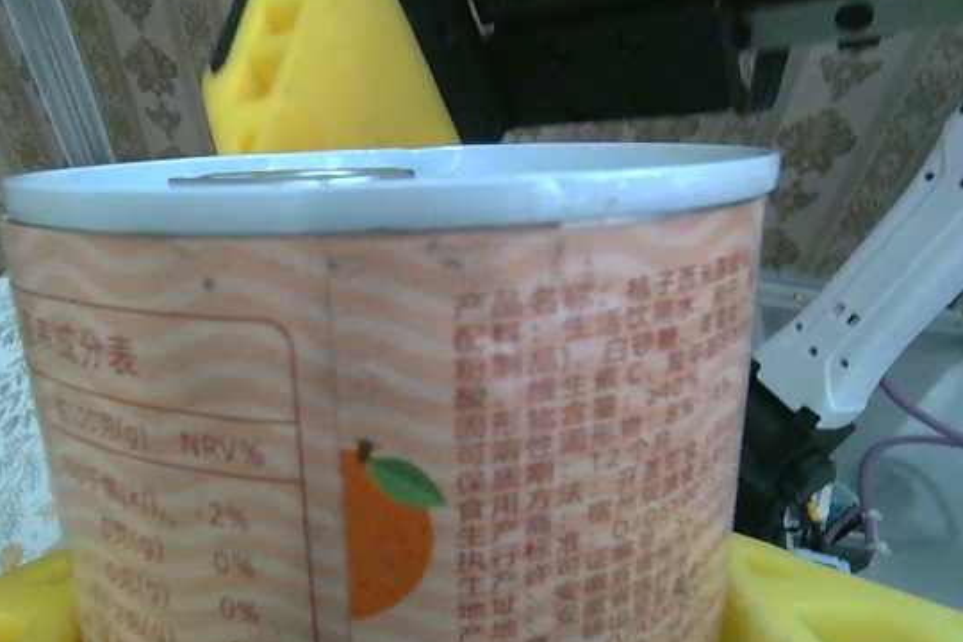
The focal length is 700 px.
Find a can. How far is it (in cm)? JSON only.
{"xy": [391, 411], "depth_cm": 4.4}
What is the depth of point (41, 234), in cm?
4.9
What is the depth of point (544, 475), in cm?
4.7
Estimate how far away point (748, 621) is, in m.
0.070
